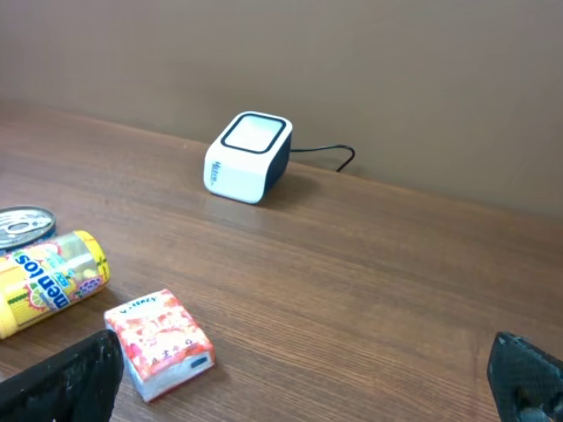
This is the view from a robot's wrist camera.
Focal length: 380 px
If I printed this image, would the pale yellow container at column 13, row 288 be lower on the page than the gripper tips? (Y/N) N.
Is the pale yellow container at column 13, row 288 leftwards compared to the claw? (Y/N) Y.
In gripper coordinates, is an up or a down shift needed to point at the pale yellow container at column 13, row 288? Down.
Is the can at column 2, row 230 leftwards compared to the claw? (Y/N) Y.
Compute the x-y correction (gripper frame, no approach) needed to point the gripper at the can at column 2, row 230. 284 mm left, then 92 mm down.
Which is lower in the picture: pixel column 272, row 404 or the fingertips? Pixel column 272, row 404.
